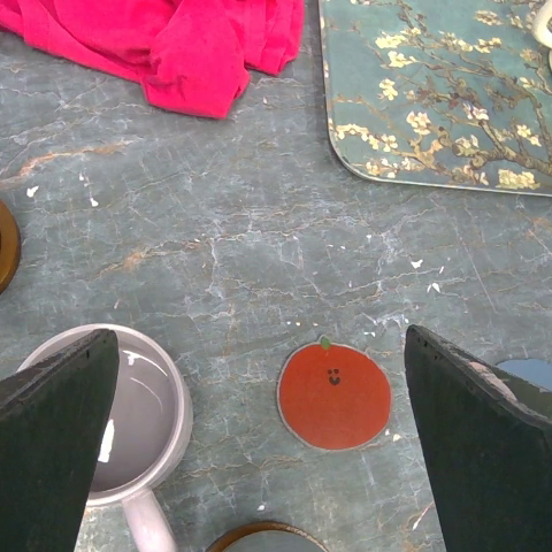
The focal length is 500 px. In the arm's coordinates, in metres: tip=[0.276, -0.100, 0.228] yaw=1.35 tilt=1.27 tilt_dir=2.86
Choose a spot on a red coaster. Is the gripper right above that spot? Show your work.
Red coaster: pixel (334, 395)
Going straight down, the gripper lands at: (208, 419)
Error right in the image ≈ 0.092 m
Error up in the image ≈ 0.019 m
Image right, in the arm's axes = (cos(yaw), sin(yaw)) = (cos(1.35), sin(1.35)) = (0.219, 0.976)
Image up, in the arm's axes = (-sin(yaw), cos(yaw)) = (-0.976, 0.219)
Move = error right × image right + error up × image up = 0.092 × (0.219, 0.976) + 0.019 × (-0.976, 0.219) = (0.002, 0.094) m
Target = tip + move = (0.276, -0.100) + (0.002, 0.094) = (0.278, -0.006) m
Distance to move = √(0.002² + 0.094²) = 0.094 m
Lined up (within 0.02 m)? 0.094 ≥ 0.02, so no
